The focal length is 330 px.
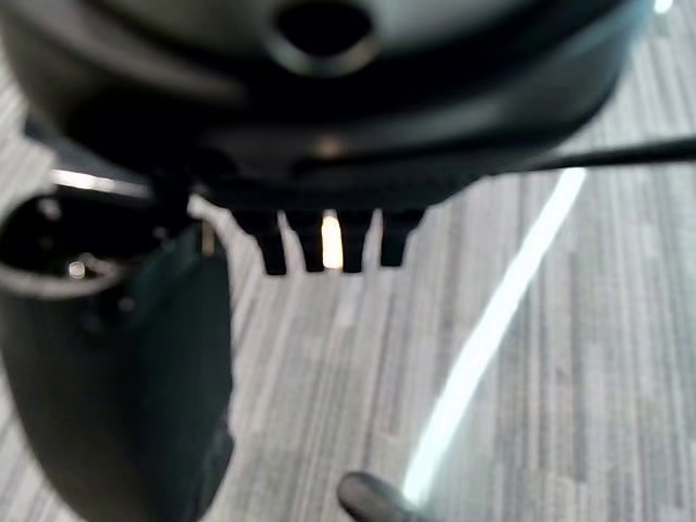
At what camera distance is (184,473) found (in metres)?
0.082

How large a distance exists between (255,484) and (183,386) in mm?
614

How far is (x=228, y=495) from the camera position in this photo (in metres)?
0.568

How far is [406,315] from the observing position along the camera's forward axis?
2.157 feet

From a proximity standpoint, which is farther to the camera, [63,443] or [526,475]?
[526,475]

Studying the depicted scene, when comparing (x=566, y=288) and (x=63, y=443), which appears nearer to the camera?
(x=63, y=443)

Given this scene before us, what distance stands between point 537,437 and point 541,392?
75 millimetres

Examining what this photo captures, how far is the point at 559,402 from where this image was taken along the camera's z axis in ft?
1.878

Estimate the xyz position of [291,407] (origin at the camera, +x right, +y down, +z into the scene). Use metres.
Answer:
(-0.103, 0.252, 0.615)

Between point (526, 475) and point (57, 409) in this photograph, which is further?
point (526, 475)

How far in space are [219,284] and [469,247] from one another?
27.15 inches

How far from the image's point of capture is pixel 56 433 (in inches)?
2.54

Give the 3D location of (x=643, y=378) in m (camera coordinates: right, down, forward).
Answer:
(0.516, 0.185, 0.570)

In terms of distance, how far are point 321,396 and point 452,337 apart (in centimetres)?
27.4

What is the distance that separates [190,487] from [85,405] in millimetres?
41

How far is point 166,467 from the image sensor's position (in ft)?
0.249

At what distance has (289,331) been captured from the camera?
677 mm

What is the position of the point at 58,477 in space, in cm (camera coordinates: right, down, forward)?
(-6.4, 4.5, 7.1)

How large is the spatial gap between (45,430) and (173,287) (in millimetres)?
38

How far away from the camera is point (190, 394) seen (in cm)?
7.5

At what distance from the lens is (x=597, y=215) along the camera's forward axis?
69.4 centimetres
